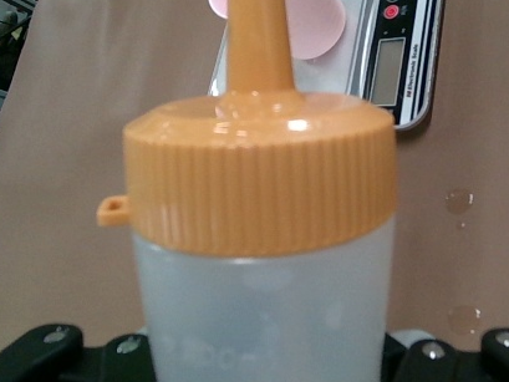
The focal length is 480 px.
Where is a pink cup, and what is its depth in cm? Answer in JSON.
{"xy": [314, 8], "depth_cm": 32.3}
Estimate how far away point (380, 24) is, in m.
0.369
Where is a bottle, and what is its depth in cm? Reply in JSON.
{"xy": [259, 205], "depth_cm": 6.5}
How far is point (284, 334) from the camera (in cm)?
6.8
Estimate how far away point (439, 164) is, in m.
0.331
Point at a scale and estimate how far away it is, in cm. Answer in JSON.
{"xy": [383, 60], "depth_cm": 35.7}
